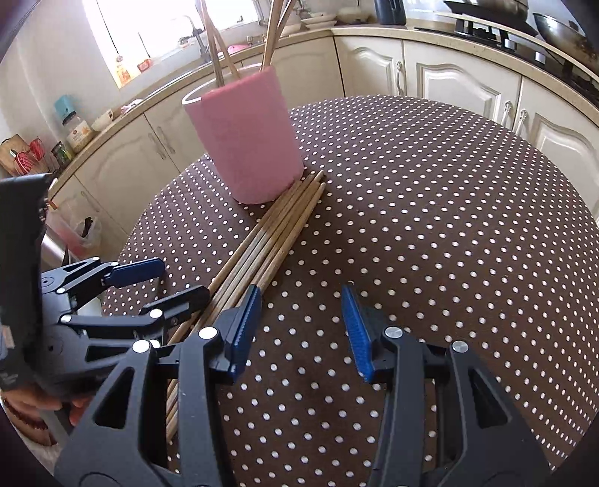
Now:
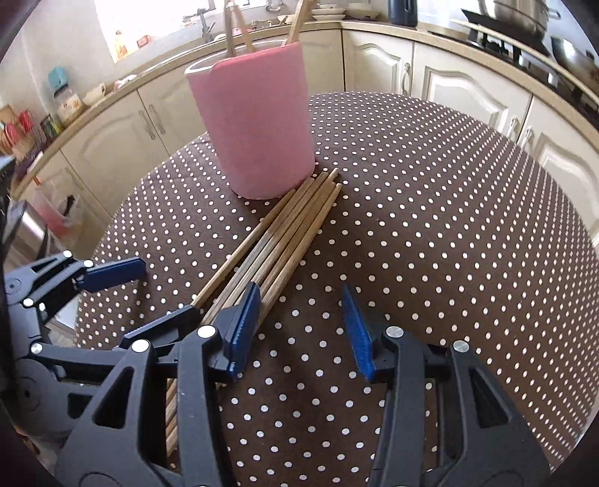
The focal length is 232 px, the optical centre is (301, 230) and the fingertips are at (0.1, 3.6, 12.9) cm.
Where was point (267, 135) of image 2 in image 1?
[253, 148]
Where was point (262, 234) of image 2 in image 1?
[257, 233]
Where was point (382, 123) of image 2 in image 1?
[366, 124]
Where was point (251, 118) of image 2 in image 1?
[242, 136]
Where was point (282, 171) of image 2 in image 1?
[273, 177]
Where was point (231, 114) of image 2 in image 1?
[224, 134]
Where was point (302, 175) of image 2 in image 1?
[291, 179]
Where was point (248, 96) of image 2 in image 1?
[233, 118]
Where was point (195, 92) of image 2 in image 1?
[193, 119]
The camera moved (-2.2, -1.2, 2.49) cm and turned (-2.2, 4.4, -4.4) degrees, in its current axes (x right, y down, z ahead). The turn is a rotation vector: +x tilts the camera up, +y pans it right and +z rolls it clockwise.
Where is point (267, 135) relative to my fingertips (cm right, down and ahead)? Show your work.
Match in image 1: (253, 148)
Lens distortion: small
Corrected for the turn = (253, 148) rotated by (2.2, -4.4, 4.4) degrees = (240, 132)
Parallax in x = 240 − 267 = -27 px
Pixels from centre = 240 − 301 = -61 px
Depth = (focal length × move right − pixels from centre × move ahead) ÷ parallax = (232 × (-2.2) − (-61) × 2.49) ÷ (-27) = (-510.4 − (-151.89)) ÷ (-27) = -358.51 ÷ (-27) = 13.3 cm
Right of the camera ≈ -2.1 cm
Down from the camera ≈ -5.8 cm
Offset = (right, down, depth) − fingertips = (-2.1, -5.8, 13.3) − (0.1, 3.6, 12.9) = (-2.2, -9.4, 0.4) cm
Would closing now pinch that exact spot? no
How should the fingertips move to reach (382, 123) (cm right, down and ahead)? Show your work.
Match in image 1: (366, 124)
Lens distortion: too large to triangulate
Depth by eye ≈ 24.0 cm
Right of the camera ≈ 9.6 cm
Down from the camera ≈ -12.6 cm
Offset = (right, down, depth) − fingertips = (9.6, -12.6, 24.0) − (0.1, 3.6, 12.9) = (9.5, -16.2, 11.1) cm
Would closing now pinch that exact spot? no
